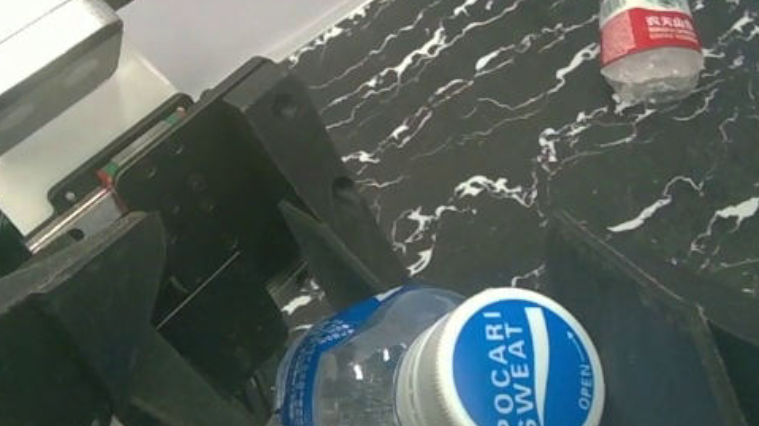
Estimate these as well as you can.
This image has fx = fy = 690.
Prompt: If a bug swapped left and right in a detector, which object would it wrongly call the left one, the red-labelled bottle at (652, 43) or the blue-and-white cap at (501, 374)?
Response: the red-labelled bottle

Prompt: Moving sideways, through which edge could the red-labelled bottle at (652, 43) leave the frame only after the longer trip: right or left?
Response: left

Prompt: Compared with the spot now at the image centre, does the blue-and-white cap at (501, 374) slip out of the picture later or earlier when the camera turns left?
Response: earlier

